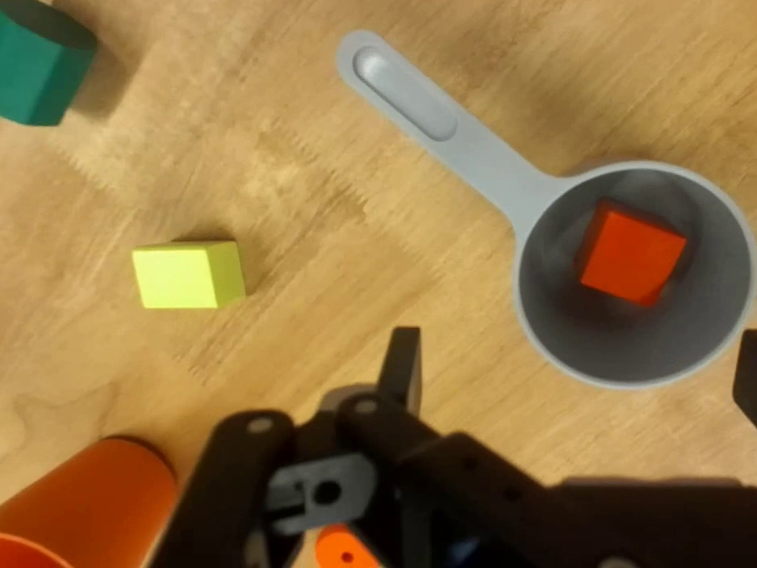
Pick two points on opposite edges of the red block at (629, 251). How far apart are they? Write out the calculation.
Actual span ~ 3.2 cm
Edges: (610, 294), (644, 220)
Apparent span = sqrt((644 - 610)**2 + (294 - 220)**2) = 81 px
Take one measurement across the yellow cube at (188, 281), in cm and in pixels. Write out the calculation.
Actual span ~ 2.9 cm
Edges: (188, 242), (189, 307)
Apparent span = sqrt((189 - 188)**2 + (307 - 242)**2) = 65 px
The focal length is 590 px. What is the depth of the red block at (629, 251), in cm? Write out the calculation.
Depth = focal length * actual span / apparent span = 590 * 3.2 / 81 = 23.3 cm
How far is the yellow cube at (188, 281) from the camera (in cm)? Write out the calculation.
Depth = focal length * actual span / apparent span = 590 * 2.9 / 65 = 26.3 cm
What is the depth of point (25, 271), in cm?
29.4
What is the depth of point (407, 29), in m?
0.243
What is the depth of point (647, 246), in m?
0.228
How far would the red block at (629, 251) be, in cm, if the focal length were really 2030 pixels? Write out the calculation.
Depth = focal length * actual span / apparent span = 2030 * 3.2 / 81 = 80.2 cm
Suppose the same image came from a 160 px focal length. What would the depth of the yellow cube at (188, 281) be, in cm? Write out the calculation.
Depth = focal length * actual span / apparent span = 160 * 2.9 / 65 = 7.1 cm
